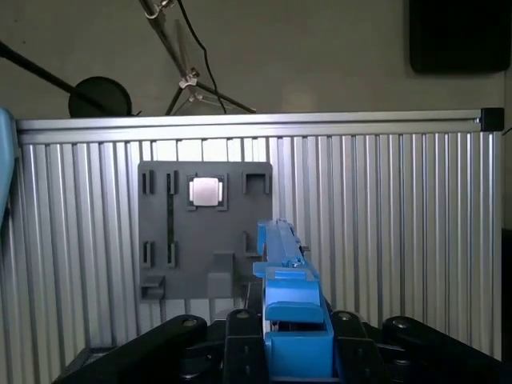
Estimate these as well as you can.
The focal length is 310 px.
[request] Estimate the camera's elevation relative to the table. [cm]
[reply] 50.0 cm.
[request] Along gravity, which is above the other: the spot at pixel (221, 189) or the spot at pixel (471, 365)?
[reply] The spot at pixel (471, 365).
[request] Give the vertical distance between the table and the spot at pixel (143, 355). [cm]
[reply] 41.8 cm.
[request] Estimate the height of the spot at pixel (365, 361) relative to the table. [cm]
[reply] 42.5 cm.
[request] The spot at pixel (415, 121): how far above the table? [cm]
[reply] 0.0 cm.
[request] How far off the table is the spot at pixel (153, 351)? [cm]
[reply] 41.6 cm.
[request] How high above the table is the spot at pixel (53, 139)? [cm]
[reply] 0.0 cm.
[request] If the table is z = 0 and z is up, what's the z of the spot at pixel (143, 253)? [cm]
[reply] 2.9 cm.
